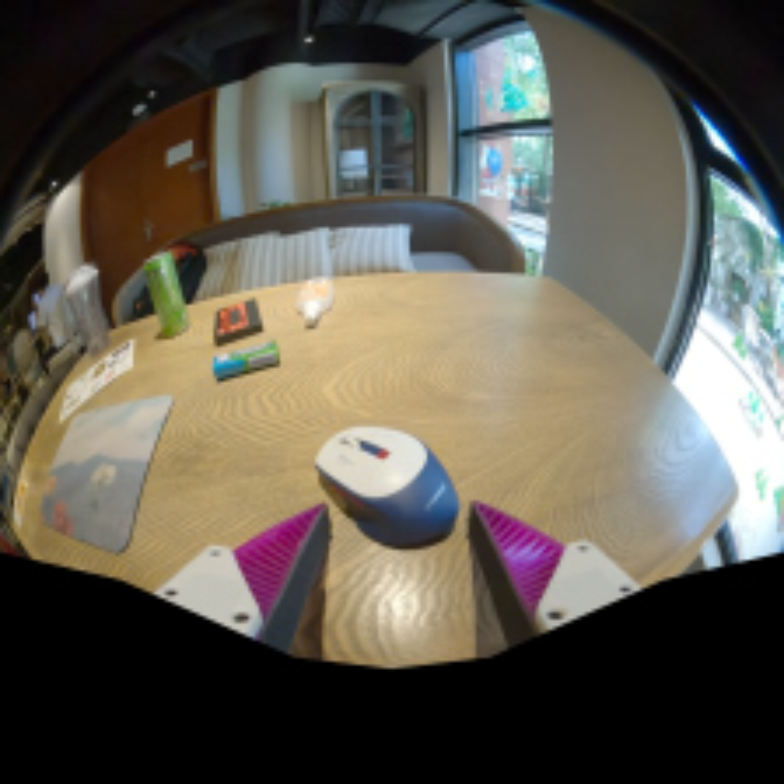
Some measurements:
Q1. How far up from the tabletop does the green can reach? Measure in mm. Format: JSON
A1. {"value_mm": 141}

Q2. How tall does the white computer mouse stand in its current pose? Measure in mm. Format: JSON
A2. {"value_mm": 39}

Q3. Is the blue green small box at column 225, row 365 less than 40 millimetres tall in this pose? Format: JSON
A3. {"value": true}

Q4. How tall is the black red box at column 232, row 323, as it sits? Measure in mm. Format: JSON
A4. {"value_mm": 16}

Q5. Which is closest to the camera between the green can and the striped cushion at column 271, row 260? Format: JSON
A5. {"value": "green can"}

